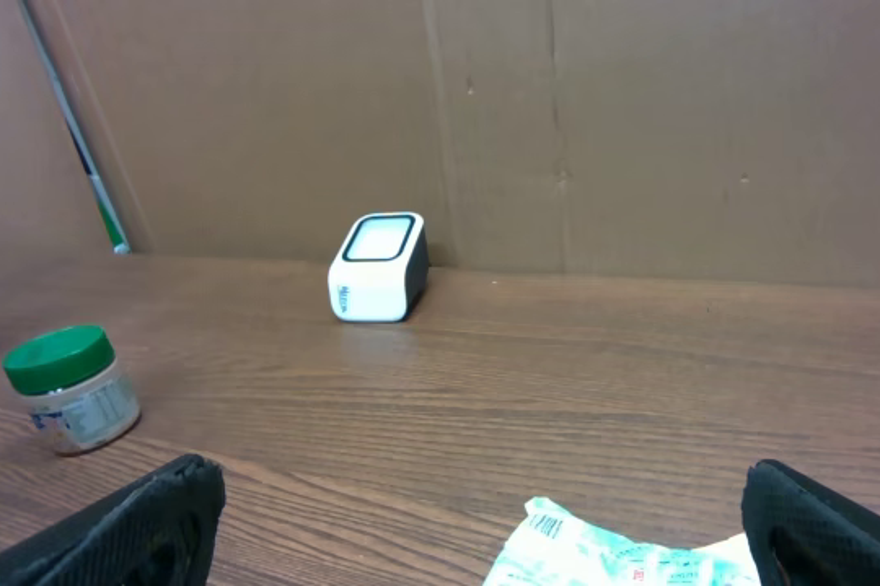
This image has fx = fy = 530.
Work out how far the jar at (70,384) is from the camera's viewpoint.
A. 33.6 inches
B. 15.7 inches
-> B. 15.7 inches
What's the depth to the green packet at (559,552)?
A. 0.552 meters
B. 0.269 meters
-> B. 0.269 meters
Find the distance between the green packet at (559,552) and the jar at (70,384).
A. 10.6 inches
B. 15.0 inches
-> B. 15.0 inches
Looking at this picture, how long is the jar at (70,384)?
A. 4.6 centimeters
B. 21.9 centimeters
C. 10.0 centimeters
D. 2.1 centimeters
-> C. 10.0 centimeters
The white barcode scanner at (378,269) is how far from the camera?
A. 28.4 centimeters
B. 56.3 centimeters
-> B. 56.3 centimeters
